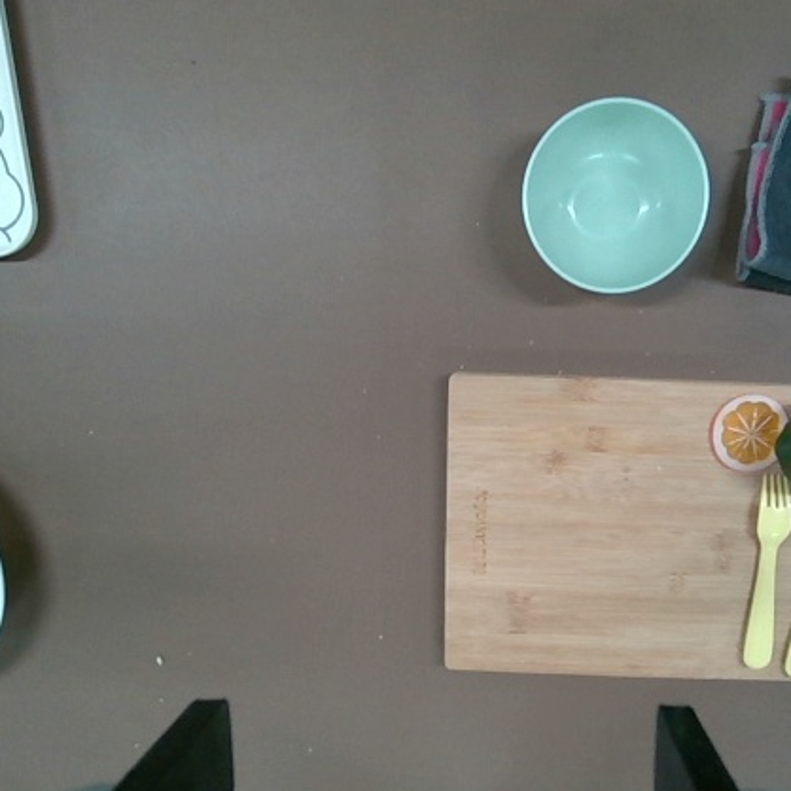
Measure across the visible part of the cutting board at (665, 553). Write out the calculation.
Real size: about 23.7 cm
Edge pixels: (661, 675), (672, 380)
Size in the image = sqrt((672 - 661)^2 + (675 - 380)^2) = 295 px
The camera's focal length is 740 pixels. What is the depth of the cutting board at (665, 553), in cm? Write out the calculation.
Distance from the camera = focal length * real size / size in the image = 740 * 23.7 / 295 = 59.5 cm
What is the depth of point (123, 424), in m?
0.564
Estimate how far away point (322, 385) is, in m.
0.553
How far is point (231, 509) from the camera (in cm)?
57.7
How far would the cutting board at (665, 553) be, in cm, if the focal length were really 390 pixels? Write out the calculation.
Distance from the camera = focal length * real size / size in the image = 390 * 23.7 / 295 = 31.3 cm
